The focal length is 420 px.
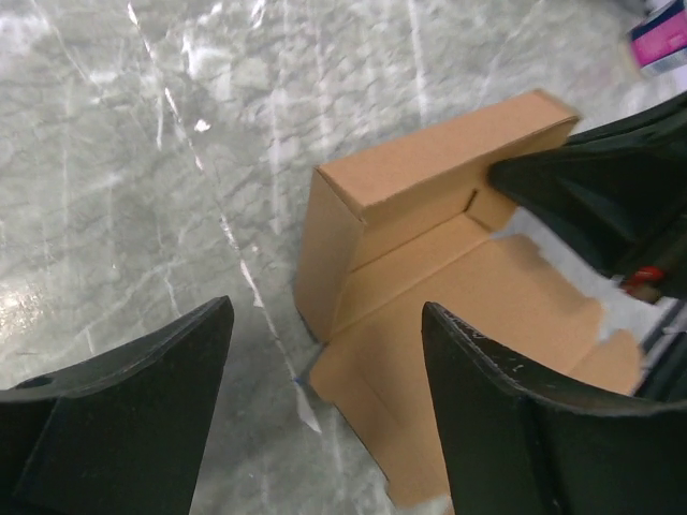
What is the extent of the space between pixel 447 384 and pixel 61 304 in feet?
0.453

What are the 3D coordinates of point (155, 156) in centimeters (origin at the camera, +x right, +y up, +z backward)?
(-8.0, 4.5, -17.9)

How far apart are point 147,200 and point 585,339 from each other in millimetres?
221

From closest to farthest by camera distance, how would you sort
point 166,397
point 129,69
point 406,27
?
point 166,397, point 129,69, point 406,27

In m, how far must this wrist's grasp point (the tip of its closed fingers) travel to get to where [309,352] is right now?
0.057

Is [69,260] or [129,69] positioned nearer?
[69,260]

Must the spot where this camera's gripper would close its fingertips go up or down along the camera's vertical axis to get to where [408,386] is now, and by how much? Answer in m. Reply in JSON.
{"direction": "down", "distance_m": 0.038}

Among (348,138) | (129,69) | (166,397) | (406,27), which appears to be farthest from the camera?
(406,27)

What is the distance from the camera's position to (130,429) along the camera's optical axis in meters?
0.079

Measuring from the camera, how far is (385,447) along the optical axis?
183 millimetres

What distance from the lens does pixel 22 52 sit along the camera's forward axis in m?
0.161

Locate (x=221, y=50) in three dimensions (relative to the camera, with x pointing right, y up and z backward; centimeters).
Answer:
(-5.9, 10.3, -20.5)

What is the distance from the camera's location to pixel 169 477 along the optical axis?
3.82 inches

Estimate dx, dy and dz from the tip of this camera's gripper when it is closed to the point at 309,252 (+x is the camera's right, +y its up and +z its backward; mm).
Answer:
(-7, 21, -17)

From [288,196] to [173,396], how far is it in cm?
12.7

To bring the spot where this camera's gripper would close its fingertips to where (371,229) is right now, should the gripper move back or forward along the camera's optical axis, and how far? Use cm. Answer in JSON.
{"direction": "forward", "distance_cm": 4.6}

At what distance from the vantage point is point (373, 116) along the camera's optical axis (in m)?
0.246

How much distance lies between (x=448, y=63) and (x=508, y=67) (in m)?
0.070

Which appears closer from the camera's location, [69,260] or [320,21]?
[69,260]

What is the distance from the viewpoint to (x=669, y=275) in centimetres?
17.2

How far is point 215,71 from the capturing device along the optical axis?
0.659ft

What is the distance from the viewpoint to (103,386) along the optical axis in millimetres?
72

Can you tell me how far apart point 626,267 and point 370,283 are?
116 mm

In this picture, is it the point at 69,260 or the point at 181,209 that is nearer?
the point at 69,260

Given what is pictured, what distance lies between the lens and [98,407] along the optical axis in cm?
6.9

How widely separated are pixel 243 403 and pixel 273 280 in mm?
56

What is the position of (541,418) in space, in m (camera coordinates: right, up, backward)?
(0.028, -0.022, -0.059)
